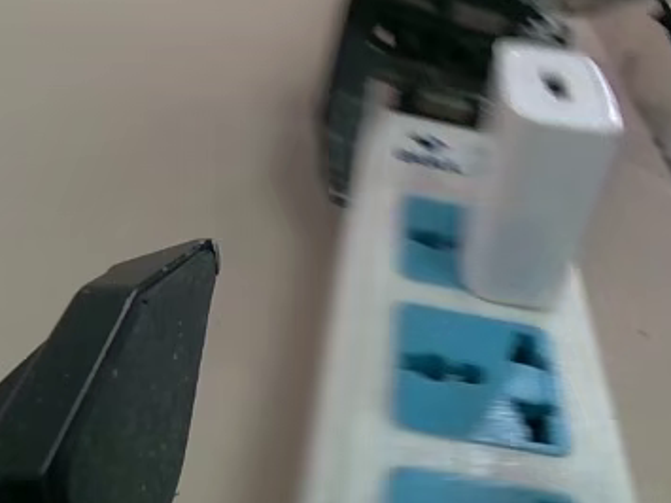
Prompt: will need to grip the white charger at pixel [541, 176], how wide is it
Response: Approximately 2.3 cm

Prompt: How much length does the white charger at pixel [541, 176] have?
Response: Approximately 5.5 cm

